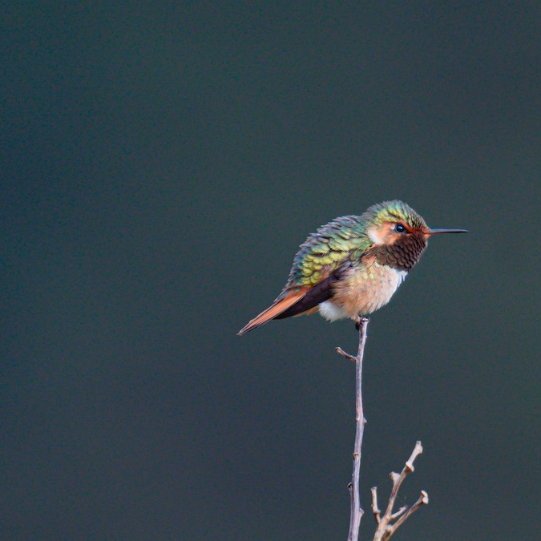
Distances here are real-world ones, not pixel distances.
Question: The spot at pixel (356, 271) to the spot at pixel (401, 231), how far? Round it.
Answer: 2 cm

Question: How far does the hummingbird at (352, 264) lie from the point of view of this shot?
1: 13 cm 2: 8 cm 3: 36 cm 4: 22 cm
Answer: 3: 36 cm

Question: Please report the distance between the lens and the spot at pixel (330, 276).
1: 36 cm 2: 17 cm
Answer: 1: 36 cm

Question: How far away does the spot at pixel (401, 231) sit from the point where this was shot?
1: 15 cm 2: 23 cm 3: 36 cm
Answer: 3: 36 cm

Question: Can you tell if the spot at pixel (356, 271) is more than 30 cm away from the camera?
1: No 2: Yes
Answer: 2: Yes

